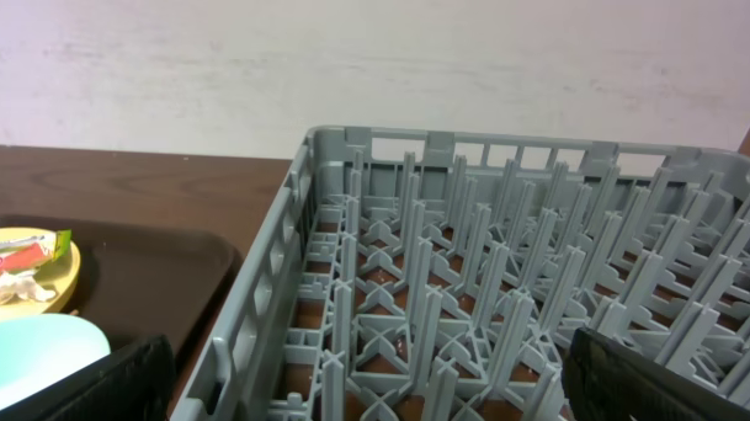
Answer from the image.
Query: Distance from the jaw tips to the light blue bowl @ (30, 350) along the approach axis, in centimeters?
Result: ~12.3 cm.
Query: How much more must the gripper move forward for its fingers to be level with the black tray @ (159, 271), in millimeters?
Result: ~245 mm.
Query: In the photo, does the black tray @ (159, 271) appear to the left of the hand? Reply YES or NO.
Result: YES.
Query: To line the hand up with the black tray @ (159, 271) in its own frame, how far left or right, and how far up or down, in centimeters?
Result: Left 19.1 cm and down 12.7 cm.
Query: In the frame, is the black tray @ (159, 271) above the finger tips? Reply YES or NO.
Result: YES.
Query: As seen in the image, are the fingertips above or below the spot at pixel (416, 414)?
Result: Above.
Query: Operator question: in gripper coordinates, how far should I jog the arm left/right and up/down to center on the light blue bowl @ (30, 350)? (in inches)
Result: Left 8.4 in and down 4.3 in.
